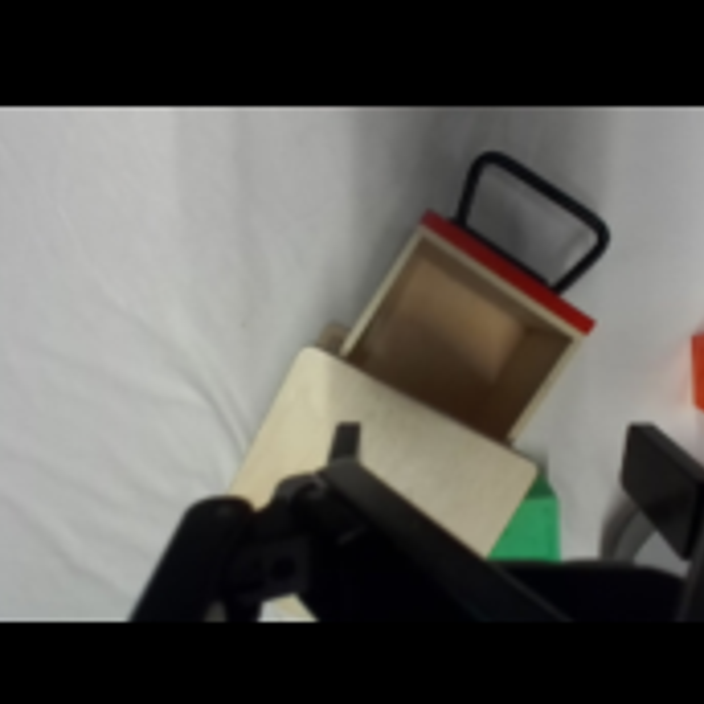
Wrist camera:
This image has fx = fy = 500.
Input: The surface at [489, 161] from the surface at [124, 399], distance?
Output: 32.2 centimeters
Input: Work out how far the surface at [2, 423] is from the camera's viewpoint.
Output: 42.0 centimeters
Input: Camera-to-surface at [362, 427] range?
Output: 27.3 centimeters
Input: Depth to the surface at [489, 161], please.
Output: 31.4 centimeters
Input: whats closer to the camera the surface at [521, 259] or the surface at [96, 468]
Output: the surface at [521, 259]
